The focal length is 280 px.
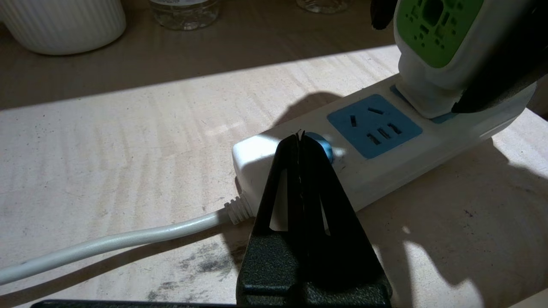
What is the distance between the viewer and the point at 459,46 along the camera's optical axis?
3.70 inches

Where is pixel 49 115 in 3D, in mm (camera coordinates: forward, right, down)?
(174, -143, -27)

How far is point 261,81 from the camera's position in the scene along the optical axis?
0.20m

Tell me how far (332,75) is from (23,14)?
0.23 meters

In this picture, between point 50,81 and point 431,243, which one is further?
point 50,81

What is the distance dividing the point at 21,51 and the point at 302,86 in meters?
0.23

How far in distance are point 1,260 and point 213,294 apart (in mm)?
97

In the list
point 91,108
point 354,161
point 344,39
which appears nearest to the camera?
point 354,161

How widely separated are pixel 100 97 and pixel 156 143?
0.201 ft

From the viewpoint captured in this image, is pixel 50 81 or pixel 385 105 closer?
pixel 385 105

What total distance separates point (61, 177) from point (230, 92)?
11.2cm

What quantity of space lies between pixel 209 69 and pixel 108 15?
10.4cm

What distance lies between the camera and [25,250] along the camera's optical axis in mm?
126

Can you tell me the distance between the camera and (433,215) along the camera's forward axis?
0.466 feet

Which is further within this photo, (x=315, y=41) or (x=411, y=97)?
(x=315, y=41)

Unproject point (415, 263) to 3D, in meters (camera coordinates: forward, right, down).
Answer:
(0.128, 0.066, 0.049)

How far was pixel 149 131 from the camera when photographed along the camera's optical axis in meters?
0.17

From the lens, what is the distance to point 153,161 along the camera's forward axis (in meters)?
0.16

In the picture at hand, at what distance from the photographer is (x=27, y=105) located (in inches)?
7.14

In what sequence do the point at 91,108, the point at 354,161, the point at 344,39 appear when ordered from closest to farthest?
the point at 354,161 → the point at 91,108 → the point at 344,39

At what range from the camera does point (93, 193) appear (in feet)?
0.47

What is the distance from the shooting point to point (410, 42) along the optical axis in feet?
0.38

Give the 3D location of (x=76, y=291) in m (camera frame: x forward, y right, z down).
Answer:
(0.117, -0.084, 0.056)
